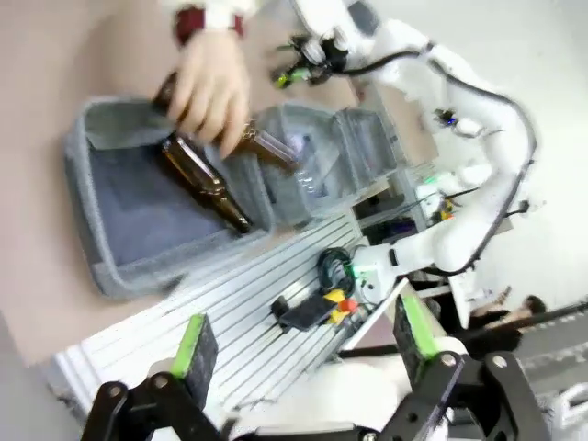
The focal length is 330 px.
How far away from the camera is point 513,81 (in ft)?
8.55

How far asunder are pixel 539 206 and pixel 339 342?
6.634ft

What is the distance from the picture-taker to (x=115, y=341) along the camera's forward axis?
47.4cm

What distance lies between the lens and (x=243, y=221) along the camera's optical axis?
20.56 inches

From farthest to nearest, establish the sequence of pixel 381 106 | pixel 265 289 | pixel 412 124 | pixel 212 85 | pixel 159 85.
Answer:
pixel 412 124
pixel 381 106
pixel 265 289
pixel 159 85
pixel 212 85

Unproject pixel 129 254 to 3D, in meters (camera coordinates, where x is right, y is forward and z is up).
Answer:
(-0.214, 0.394, -0.038)

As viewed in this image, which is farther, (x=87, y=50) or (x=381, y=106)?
(x=381, y=106)

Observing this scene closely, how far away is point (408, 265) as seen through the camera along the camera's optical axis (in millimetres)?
1004

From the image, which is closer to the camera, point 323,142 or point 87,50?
point 87,50

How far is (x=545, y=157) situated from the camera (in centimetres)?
259.6

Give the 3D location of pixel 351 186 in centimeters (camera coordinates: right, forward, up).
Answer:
(14.1, 81.3, 9.8)

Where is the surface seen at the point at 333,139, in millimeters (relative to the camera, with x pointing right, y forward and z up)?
(99, 816, 218)

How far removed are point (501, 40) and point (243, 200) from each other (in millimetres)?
3491

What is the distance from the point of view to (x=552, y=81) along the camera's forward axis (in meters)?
2.33

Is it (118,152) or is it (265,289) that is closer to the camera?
(118,152)

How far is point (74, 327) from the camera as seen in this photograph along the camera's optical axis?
314mm

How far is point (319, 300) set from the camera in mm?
784

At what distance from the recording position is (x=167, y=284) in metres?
0.39

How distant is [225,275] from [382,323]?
0.61m

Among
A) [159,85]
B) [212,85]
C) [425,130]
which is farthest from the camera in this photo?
[425,130]

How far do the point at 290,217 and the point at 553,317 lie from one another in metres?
0.53

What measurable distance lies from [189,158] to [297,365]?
579 millimetres

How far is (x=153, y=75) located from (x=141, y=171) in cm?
18.4
